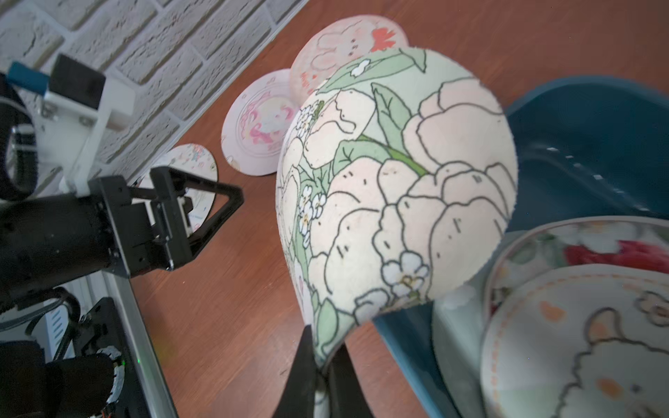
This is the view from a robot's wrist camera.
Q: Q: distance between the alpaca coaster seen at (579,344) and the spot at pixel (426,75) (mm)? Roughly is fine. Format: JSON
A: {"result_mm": 201}
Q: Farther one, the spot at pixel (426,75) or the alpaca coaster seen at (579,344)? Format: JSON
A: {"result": "alpaca coaster seen at (579,344)"}
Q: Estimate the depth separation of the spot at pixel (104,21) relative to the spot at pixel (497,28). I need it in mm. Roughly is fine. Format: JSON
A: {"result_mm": 50}
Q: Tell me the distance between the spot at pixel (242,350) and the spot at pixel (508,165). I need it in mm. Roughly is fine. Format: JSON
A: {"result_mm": 288}
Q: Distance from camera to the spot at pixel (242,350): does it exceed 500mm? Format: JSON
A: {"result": false}
